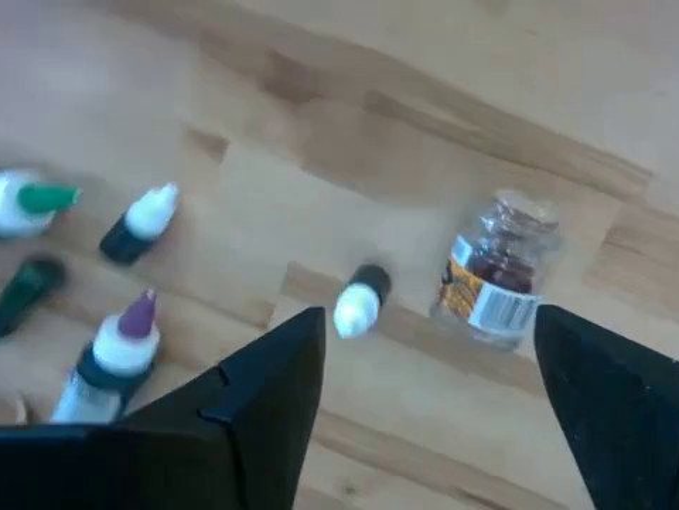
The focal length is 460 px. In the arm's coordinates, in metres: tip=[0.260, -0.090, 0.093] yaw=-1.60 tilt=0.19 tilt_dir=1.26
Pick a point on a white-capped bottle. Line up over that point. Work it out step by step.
White-capped bottle: pixel (362, 301)
Where the gripper would land: (460, 240)
Offset right in the picture ≈ -0.038 m
Offset up in the picture ≈ -0.025 m
Picture right, in the arm's axes = (cos(yaw), sin(yaw)) = (cos(-1.60), sin(-1.60)) = (-0.029, -1.000)
Picture up, in the arm's axes = (-sin(yaw), cos(yaw)) = (1.000, -0.029)
Move = offset right × picture right + offset up × picture up = -0.038 × (-0.029, -1.000) + (-0.025) × (1.000, -0.029) = (-0.024, 0.039) m
New position = tip + move = (0.260, -0.090) + (-0.024, 0.039) = (0.236, -0.051) m
Length of the move = √((-0.024)² + 0.039²) = 0.046 m
Lined up before the move (within 0.02 m)? 0.046 ≥ 0.02, so no
